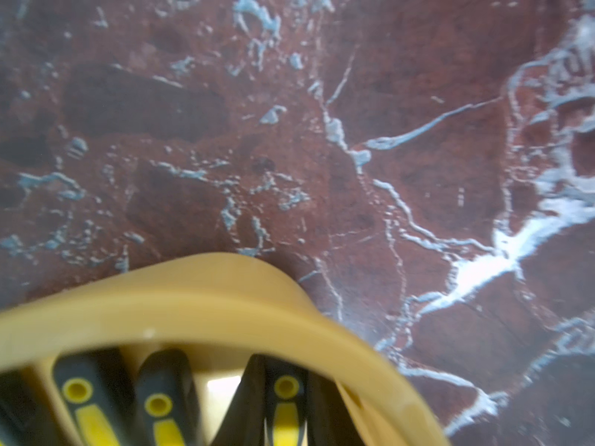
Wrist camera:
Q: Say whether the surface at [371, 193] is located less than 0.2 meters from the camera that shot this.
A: yes
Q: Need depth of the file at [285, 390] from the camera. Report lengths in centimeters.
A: 7.7 centimeters
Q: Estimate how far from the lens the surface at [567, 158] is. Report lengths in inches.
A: 4.6 inches
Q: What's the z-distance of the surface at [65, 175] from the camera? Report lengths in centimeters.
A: 8.2 centimeters
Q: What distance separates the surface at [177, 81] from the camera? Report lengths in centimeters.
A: 8.4 centimeters
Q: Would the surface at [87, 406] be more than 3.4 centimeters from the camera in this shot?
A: yes
